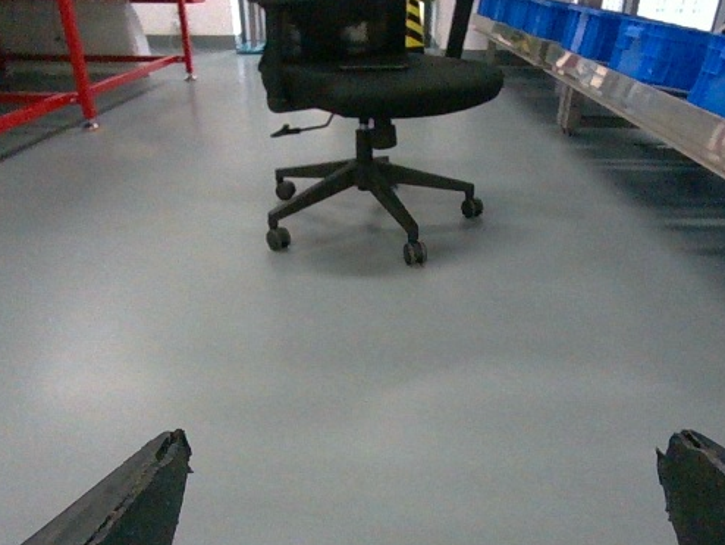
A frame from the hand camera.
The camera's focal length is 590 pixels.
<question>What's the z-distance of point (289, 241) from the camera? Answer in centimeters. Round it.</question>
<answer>I'd estimate 159 centimeters.</answer>
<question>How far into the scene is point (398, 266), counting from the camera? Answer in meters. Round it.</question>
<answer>I'd say 1.49 meters.</answer>
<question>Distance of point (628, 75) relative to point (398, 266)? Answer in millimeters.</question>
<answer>Around 916 millimeters.</answer>
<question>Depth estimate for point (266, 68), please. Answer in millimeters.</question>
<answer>1478 millimeters, roughly.</answer>
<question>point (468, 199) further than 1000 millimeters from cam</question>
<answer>Yep.</answer>
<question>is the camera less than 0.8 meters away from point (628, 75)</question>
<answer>Nope.</answer>
